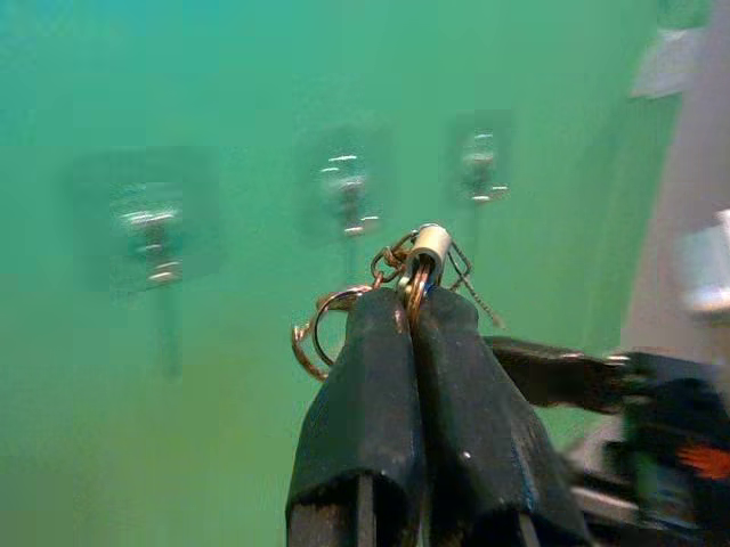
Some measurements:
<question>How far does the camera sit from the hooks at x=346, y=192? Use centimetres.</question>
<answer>21.2 centimetres</answer>
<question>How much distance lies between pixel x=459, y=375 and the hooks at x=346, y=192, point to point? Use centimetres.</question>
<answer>15.5 centimetres</answer>
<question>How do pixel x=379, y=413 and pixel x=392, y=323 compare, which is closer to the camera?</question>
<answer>pixel x=379, y=413</answer>
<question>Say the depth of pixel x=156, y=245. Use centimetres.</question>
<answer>17.3 centimetres</answer>
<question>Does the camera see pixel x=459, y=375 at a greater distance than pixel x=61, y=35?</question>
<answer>no</answer>
